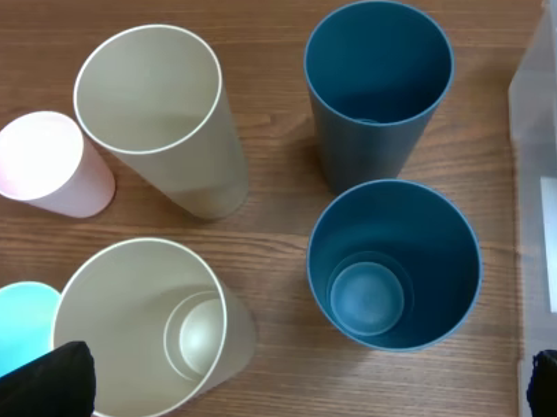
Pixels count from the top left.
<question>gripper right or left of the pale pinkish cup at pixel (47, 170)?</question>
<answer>right</answer>
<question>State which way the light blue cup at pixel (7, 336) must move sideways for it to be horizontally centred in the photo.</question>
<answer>right</answer>
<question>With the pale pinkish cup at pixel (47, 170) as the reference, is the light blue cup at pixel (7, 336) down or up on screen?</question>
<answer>down</answer>
